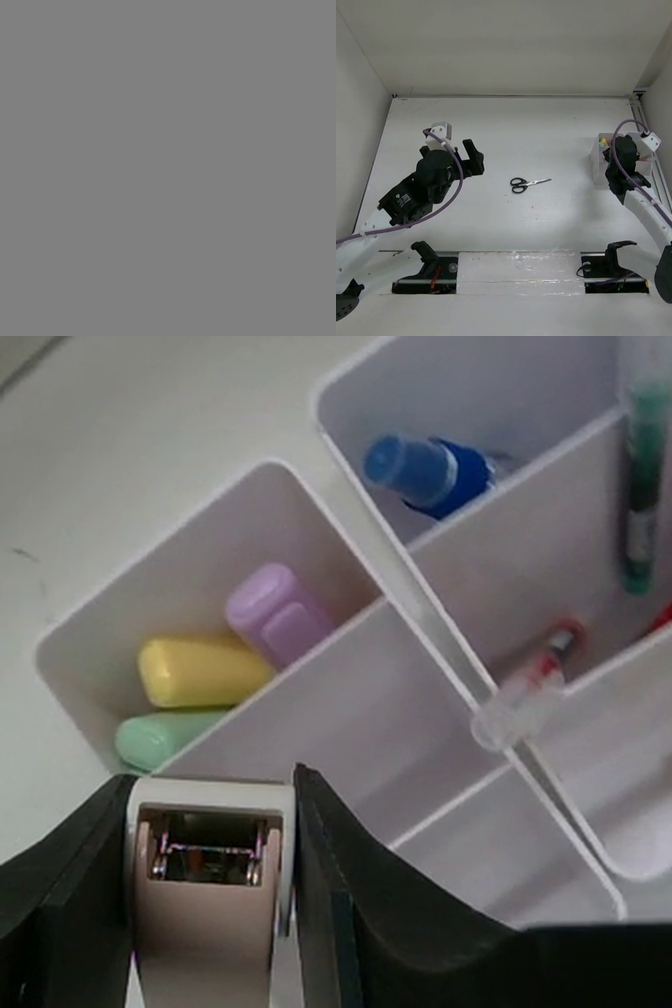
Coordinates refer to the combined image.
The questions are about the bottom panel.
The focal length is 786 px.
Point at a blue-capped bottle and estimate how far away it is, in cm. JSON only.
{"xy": [431, 472], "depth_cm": 21.7}
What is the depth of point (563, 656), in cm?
25.0
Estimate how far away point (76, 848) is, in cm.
10.3
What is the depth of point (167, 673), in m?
0.24
